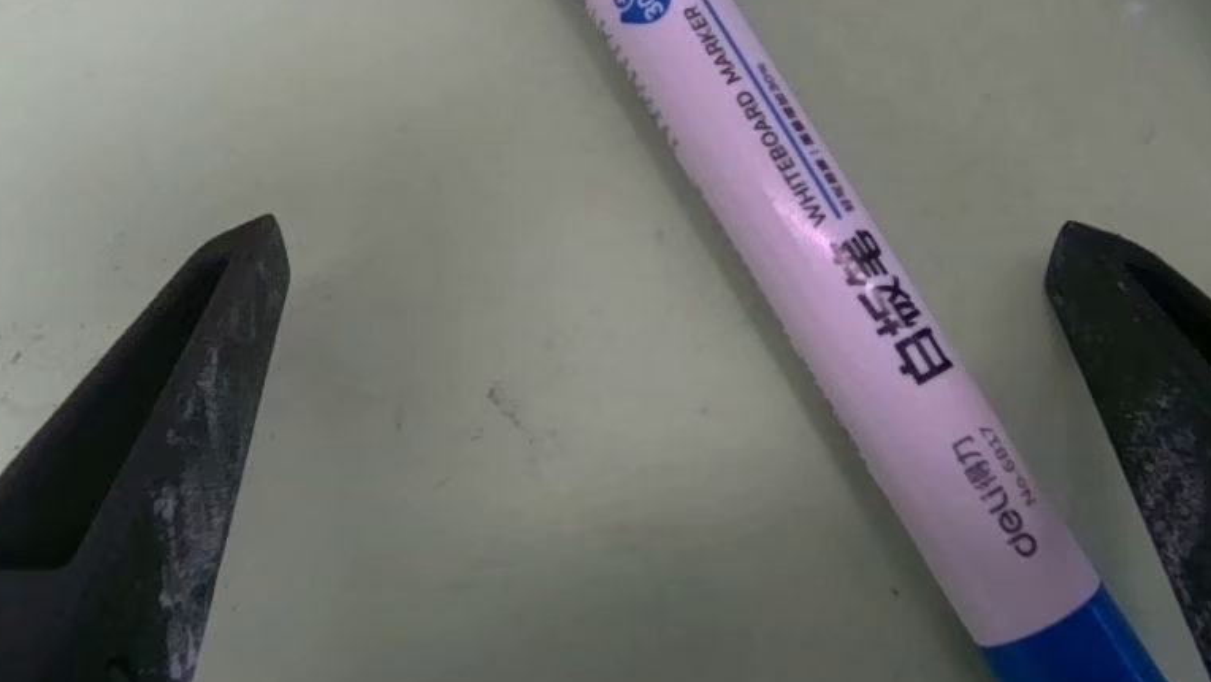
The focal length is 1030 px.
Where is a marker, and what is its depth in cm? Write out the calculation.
Pixel: (807, 251)
Opposite edges: (828, 402), (939, 331)
Apparent size = sqrt((939 - 828)**2 + (402 - 331)**2) = 132 px
Real size ~ 1.5 cm
Depth = focal length * real size / apparent size = 1030 * 1.5 / 132 = 11.7 cm
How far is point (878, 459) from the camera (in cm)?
11.7
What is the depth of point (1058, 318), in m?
0.126
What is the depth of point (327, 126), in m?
0.145
